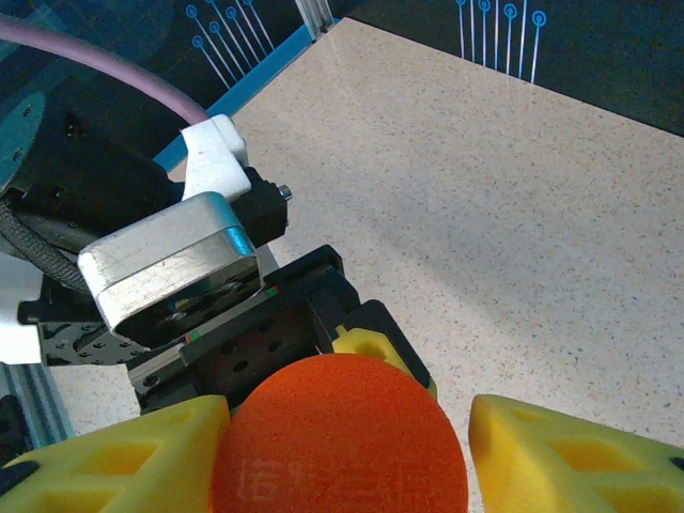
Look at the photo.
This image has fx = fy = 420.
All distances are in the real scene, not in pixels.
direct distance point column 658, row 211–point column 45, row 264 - 0.494 m.
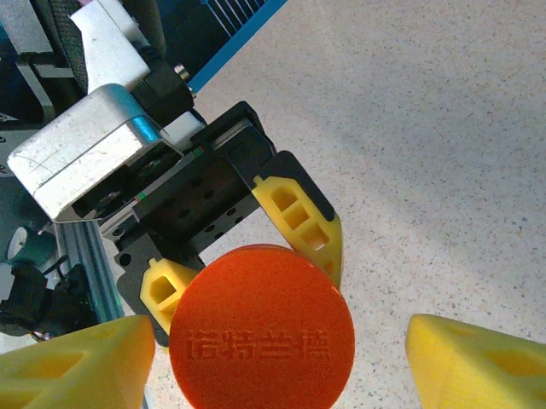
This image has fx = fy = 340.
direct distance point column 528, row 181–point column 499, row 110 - 0.095 m.
